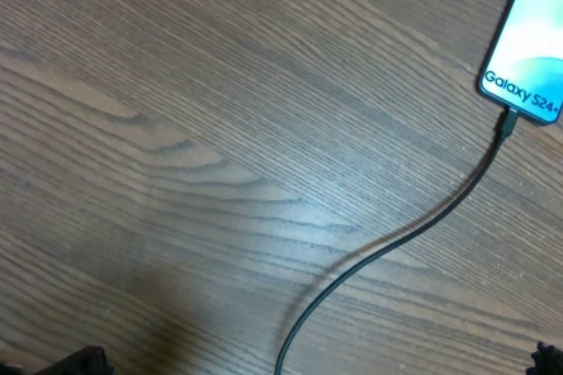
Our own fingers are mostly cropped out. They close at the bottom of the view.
axial distance tip to the phone:
30.2 cm
the phone offset left or right of the jaws:
Right 19.4 cm
Image vertical correction to aim the gripper at the phone:
Up
